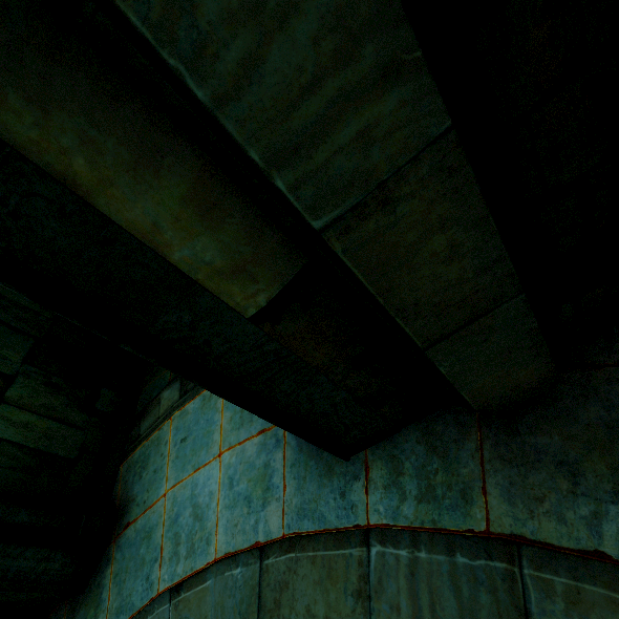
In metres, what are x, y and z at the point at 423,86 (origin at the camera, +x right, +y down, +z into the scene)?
(0.29, -0.57, 0.88)

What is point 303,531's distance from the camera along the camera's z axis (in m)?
2.40

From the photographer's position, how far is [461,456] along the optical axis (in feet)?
6.69

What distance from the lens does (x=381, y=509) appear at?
2.16 meters

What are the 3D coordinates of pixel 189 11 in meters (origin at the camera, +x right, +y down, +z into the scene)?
(-0.25, -0.63, 0.73)

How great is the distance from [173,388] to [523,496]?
448cm

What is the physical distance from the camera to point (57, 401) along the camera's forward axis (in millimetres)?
4650

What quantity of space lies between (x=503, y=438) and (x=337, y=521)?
1.23m

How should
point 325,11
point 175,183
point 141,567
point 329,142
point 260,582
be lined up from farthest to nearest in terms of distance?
1. point 141,567
2. point 260,582
3. point 175,183
4. point 329,142
5. point 325,11

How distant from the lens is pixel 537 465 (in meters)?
1.79

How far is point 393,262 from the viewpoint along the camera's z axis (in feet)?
4.00

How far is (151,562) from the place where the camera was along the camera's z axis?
3.20 metres

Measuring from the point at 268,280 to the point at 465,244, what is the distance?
0.77 m

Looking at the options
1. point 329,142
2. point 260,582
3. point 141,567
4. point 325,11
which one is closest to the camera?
point 325,11

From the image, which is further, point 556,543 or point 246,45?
point 556,543

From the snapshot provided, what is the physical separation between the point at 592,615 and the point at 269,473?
2.17m

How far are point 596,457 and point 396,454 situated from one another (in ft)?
3.54

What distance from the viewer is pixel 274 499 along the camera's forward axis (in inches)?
107

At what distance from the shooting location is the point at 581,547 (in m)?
1.52

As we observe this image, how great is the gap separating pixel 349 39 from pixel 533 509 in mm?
2153

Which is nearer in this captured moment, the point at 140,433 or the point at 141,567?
the point at 141,567

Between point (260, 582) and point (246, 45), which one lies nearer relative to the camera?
point (246, 45)

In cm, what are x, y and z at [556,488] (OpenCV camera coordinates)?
(125, 91, 169)
